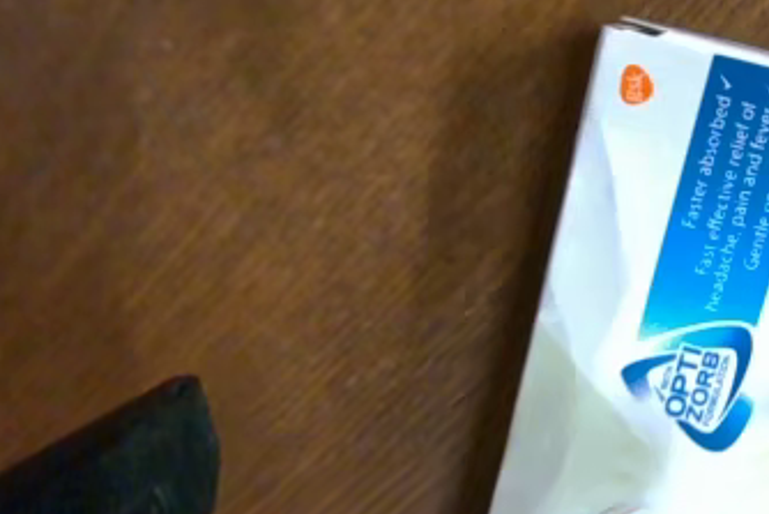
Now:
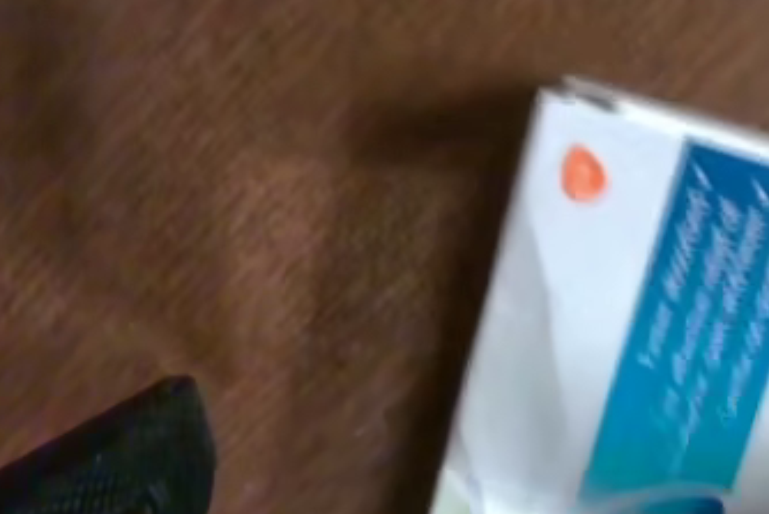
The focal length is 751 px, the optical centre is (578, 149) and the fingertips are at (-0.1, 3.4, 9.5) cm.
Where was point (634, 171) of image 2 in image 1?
[675, 82]
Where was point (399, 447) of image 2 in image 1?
[500, 323]
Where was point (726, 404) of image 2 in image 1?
[751, 256]
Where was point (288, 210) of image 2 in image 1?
[409, 136]
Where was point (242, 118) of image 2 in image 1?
[370, 65]
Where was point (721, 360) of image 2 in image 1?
[746, 221]
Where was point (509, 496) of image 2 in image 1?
[587, 330]
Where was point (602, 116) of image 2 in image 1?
[650, 42]
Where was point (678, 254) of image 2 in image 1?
[709, 140]
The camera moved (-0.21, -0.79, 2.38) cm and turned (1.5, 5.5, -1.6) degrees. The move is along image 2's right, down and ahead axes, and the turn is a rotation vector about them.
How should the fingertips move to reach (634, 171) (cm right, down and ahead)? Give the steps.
Match in image 1: (675, 82)
Lens distortion: small
Without the rotation = (675, 82) rotated by (-1.5, -5.5, 1.6) degrees = (604, 104)
Shift in y = 104 - 171 = -67 px
Pixels from centre = 104 - 149 = -45 px
Depth = (focal length * move down - pixels from centre * move ahead) / shift = (751 * (-0.79) - (-45) * 2.38) / (-67) = (-593.29 - (-107.1)) / (-67) = -486.19 / (-67) = 7.3 cm
Right of the camera = (x - centre x) * depth / focal length = (634 - 578) * 7.3 / 751 = 0.5 cm
Down from the camera = (y - centre y) * depth / focal length = (171 - 149) * 7.3 / 751 = 0.2 cm
Offset = (right, down, depth) - fingertips = (0.5, 0.2, 7.3) - (-0.1, 3.4, 9.5) = (0.6, -3.2, -2.2) cm
Would closing now pinch that exact spot? no
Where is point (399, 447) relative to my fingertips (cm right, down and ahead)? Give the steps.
Match in image 1: (500, 323)
Lens distortion: small
Without the rotation = (500, 323) rotated by (-1.5, -5.5, 1.6) degrees = (420, 343)
Shift in y = 343 - 447 = -104 px
Pixels from centre = 343 - 149 = 194 px
Depth = (focal length * move down - pixels from centre * move ahead) / shift = (751 * (-0.79) - 194 * 2.38) / (-104) = (-593.29 - 461.72) / (-104) = -1055.01 / (-104) = 10.1 cm
Right of the camera = (x - centre x) * depth / focal length = (399 - 578) * 10.1 / 751 = -2.4 cm
Down from the camera = (y - centre y) * depth / focal length = (447 - 149) * 10.1 / 751 = 4.0 cm
Offset = (right, down, depth) - fingertips = (-2.4, 4.0, 10.1) - (-0.1, 3.4, 9.5) = (-2.3, 0.6, 0.6) cm
Would closing now pinch that exact spot? maybe
